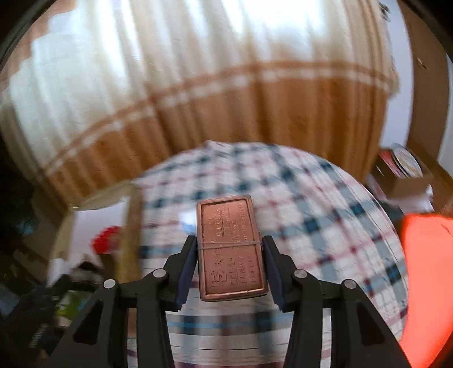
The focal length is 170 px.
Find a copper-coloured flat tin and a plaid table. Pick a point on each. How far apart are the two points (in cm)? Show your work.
Copper-coloured flat tin: at (230, 248), depth ≈ 10.8 cm
Plaid table: at (311, 220), depth ≈ 21.5 cm
Difference in the image plane ≈ 11.2 cm
Depth difference = 21.5 - 10.8 = 10.7 cm
Straight-line distance = sqrt(difference in the image plane^2 + depth difference^2) = sqrt(11.2^2 + 10.7^2) = 15.5 cm
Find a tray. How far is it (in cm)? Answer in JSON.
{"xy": [132, 220], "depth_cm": 25.1}
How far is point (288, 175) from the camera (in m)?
0.288
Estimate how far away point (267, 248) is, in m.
0.102
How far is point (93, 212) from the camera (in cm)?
31.1
